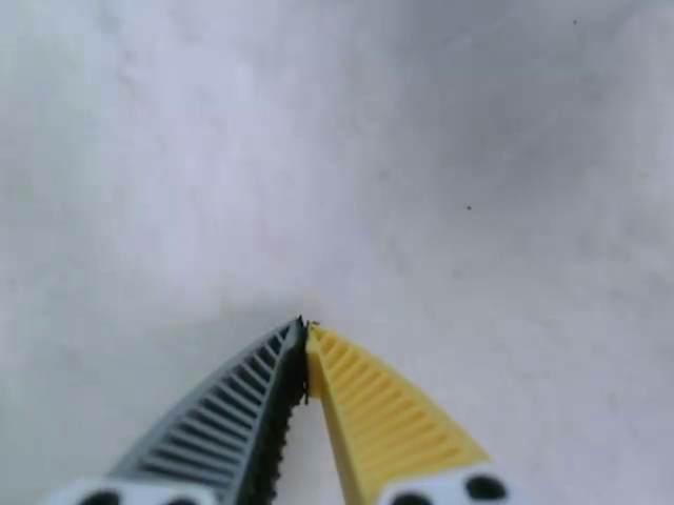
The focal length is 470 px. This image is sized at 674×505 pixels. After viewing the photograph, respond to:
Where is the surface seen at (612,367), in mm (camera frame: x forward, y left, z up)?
(130, -75, -31)

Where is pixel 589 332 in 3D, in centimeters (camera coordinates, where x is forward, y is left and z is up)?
(13.1, -6.9, -2.2)

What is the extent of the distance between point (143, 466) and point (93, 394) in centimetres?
6.7

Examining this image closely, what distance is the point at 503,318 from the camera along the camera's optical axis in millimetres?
133

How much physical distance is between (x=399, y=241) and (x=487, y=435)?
0.190 ft

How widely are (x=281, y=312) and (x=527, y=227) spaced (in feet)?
0.242

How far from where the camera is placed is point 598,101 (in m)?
0.137

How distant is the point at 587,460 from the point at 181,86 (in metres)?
0.157

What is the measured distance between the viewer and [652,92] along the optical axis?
0.136 metres

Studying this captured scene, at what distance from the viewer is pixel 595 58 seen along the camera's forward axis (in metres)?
0.138

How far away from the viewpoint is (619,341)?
0.130 m

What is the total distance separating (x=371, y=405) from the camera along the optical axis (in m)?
0.098

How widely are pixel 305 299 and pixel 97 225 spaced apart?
0.066 meters

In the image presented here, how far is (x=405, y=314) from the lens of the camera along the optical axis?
0.440 feet

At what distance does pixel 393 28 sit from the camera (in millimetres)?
143

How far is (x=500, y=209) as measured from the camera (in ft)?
0.445

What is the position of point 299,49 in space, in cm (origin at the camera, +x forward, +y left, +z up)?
(14.4, 1.1, 6.1)

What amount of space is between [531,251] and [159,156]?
4.40 inches
